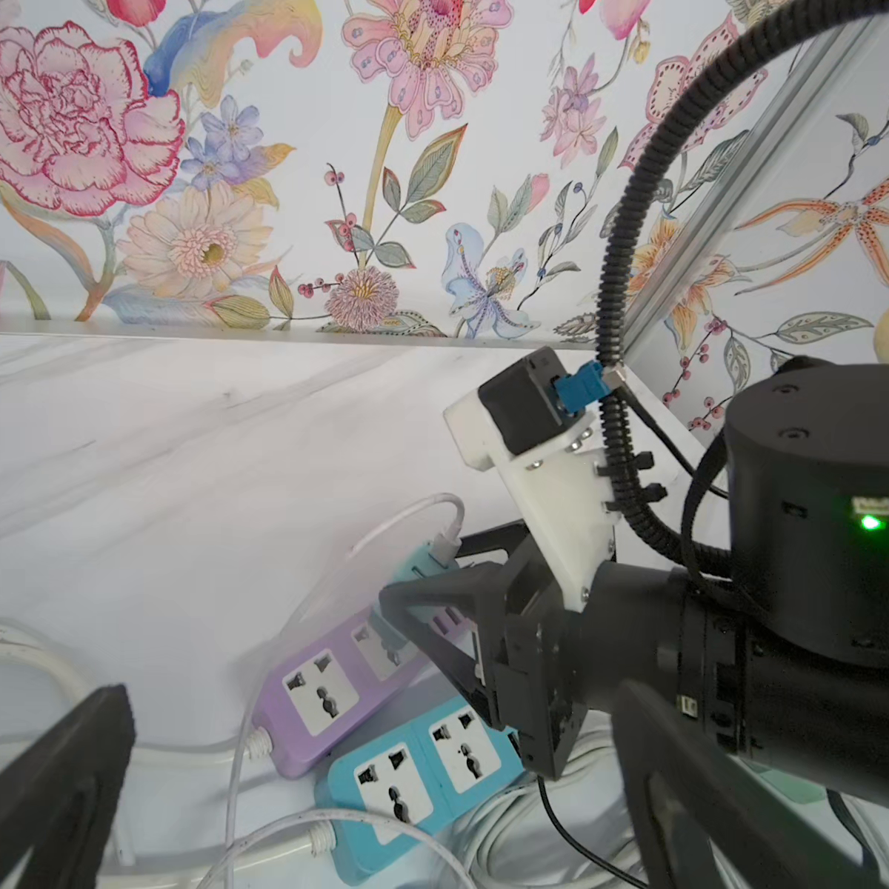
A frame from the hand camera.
Would moving the gripper 2 inches in its pointing direction leave it still before the purple power strip located at (333, 683)?
Yep
I want to know how far the blue power strip located at (442, 764) is from the camera. Measure in inches. Leave out the unit.
10.5
Is the gripper to the left of the blue power strip located at (442, 764) in the image?
Yep
Which way should I jog the tool to line it up with the purple power strip located at (333, 683), left or right?
left
vertical offset of the blue power strip located at (442, 764) from the tool axis in the gripper's frame (inches)? Leave out the unit. Positive means up.
-7.1
